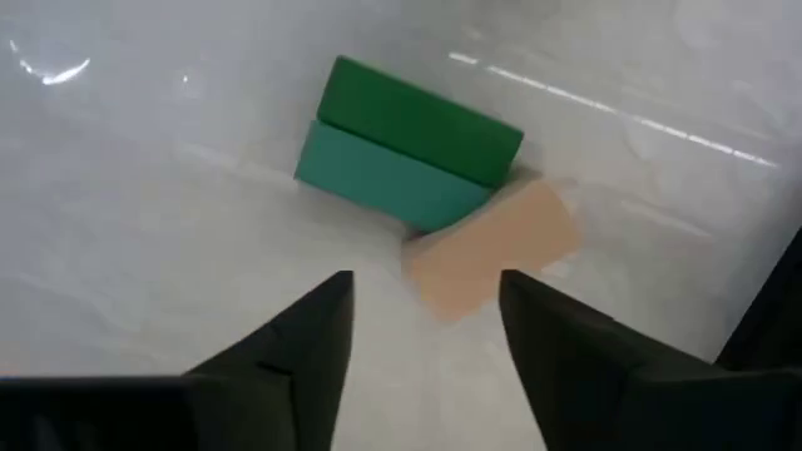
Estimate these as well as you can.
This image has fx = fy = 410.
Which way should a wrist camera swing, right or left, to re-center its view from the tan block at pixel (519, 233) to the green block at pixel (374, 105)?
Left.
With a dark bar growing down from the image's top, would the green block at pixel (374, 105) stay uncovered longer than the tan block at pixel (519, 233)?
No.
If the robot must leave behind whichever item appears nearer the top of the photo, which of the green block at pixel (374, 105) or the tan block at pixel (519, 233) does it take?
The tan block.
